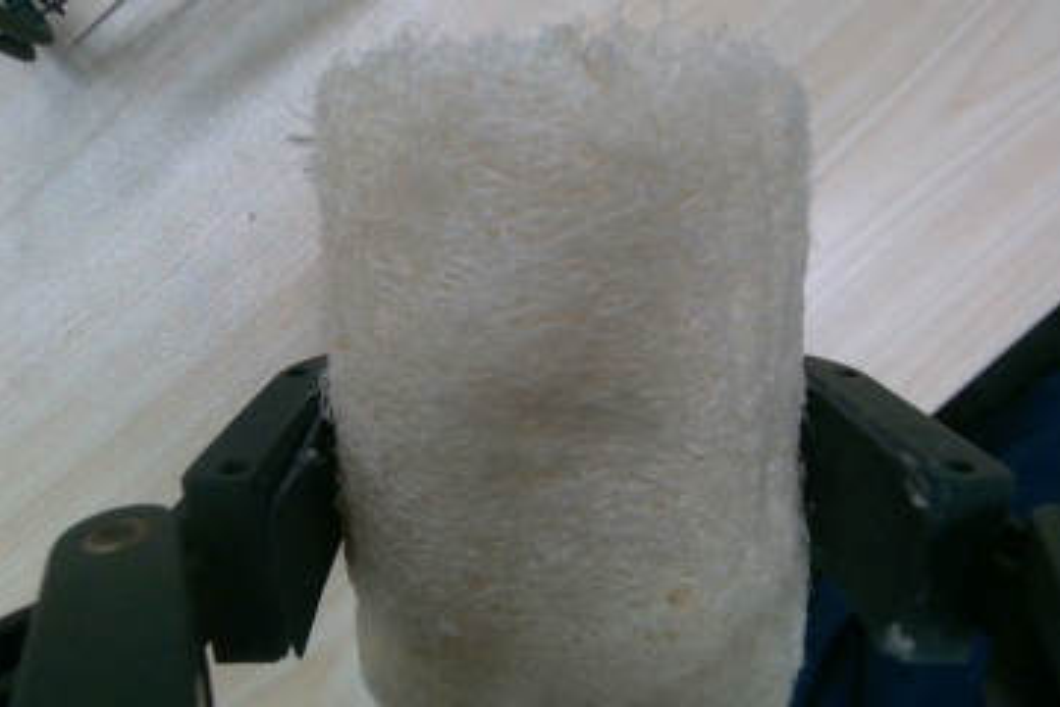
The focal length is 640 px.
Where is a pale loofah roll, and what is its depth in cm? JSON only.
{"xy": [560, 169], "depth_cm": 6.2}
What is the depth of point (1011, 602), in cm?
6.4
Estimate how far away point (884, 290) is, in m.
0.17
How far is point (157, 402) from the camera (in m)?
0.14
